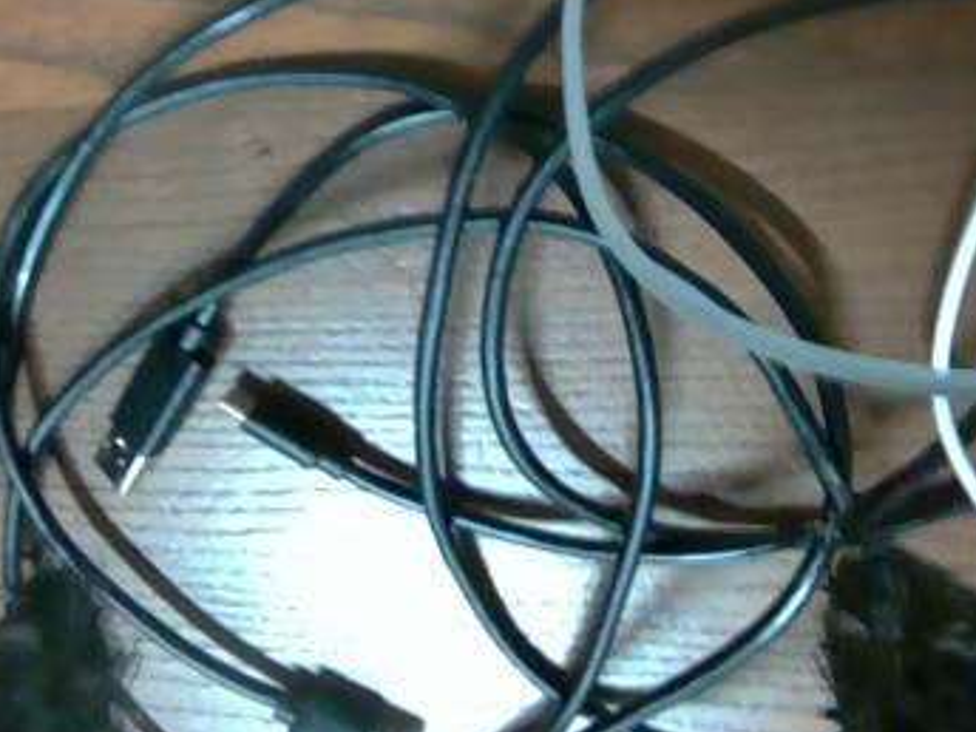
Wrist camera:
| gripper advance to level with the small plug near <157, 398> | 102 millimetres. |
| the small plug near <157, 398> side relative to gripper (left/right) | Left. |
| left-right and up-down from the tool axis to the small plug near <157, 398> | 63 millimetres to the left, then 32 millimetres down. |
